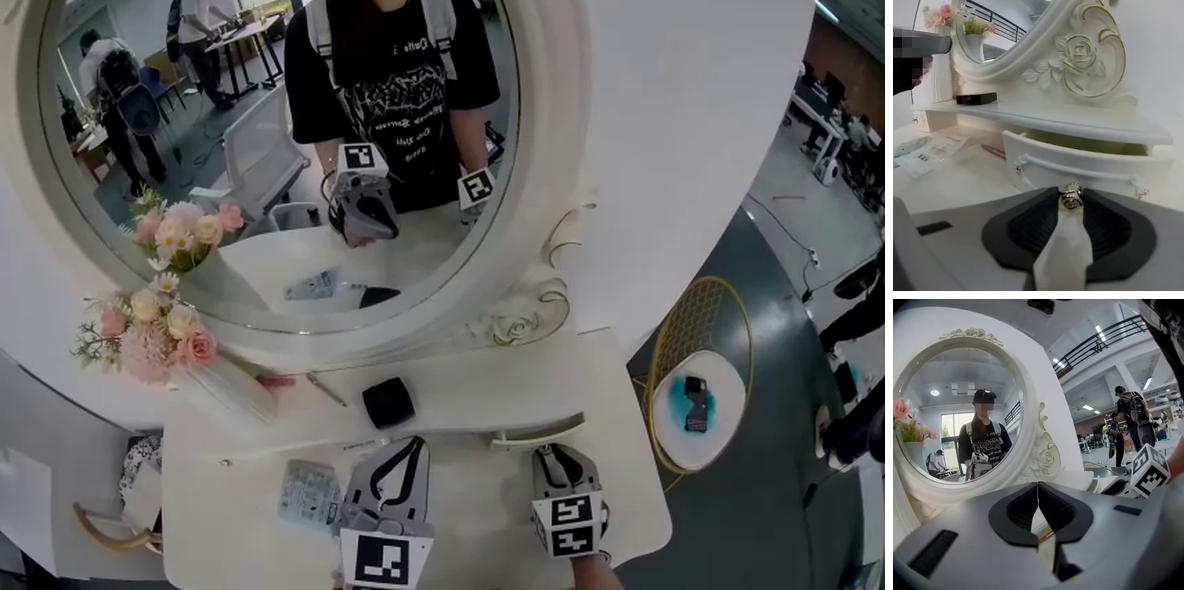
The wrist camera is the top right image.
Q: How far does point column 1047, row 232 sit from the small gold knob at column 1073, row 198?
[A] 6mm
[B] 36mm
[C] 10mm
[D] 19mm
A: [B] 36mm
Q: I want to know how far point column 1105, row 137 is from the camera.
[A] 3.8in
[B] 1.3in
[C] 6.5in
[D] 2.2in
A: [A] 3.8in
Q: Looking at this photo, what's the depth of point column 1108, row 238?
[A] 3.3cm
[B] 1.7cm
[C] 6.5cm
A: [C] 6.5cm
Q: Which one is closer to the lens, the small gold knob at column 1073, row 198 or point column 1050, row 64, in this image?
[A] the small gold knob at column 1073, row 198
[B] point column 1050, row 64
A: [A] the small gold knob at column 1073, row 198
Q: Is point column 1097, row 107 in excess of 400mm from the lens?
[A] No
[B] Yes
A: [A] No
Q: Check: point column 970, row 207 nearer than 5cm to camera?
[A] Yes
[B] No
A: [B] No
